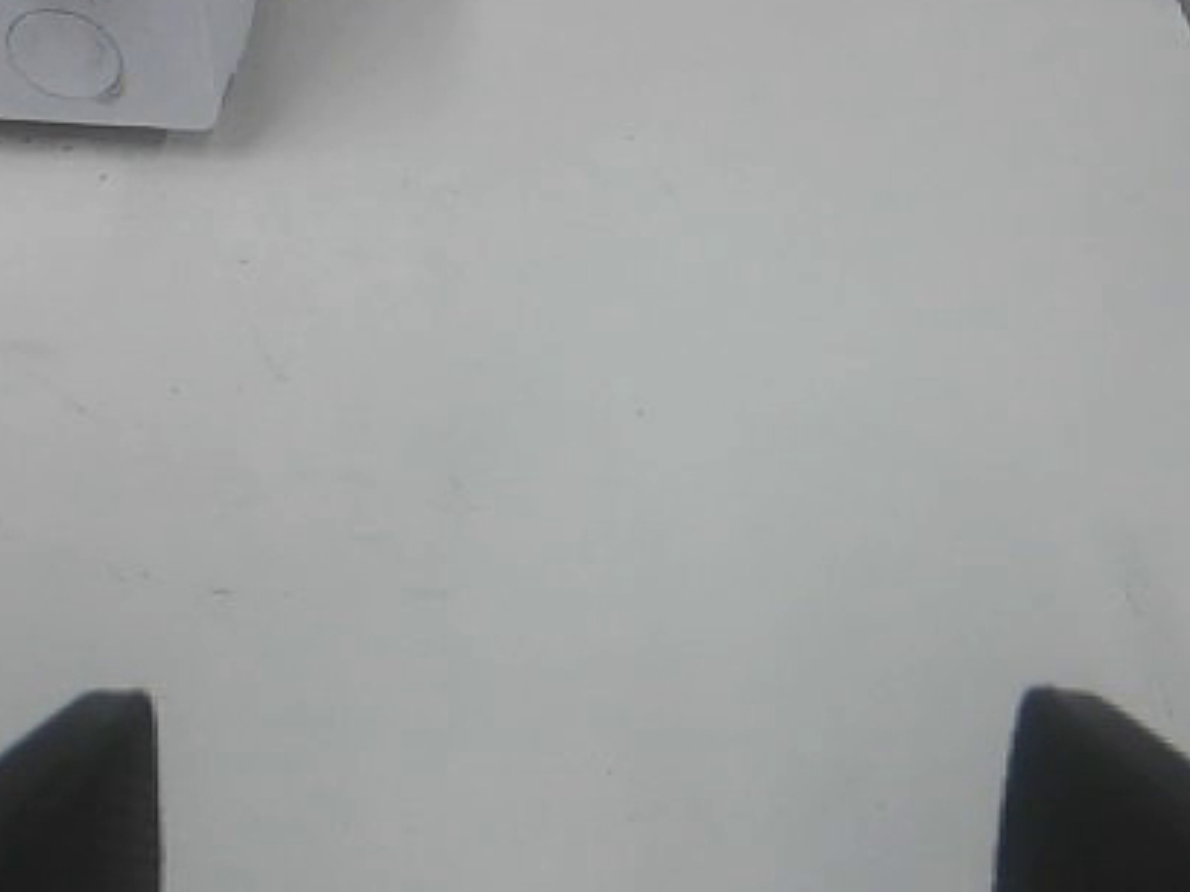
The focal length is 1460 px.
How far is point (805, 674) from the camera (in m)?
0.403
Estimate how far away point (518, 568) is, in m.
0.419
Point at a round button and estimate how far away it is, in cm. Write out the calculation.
Location: (65, 54)
Endpoints: (10, 54), (121, 54)
Size in pixels = 121 - 10 = 111 px
Physical size ≈ 3.6 cm
Depth = focal length × physical size / size in pixels = 1460 × 3.6 / 111 = 47.4 cm
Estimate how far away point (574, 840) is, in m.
0.368
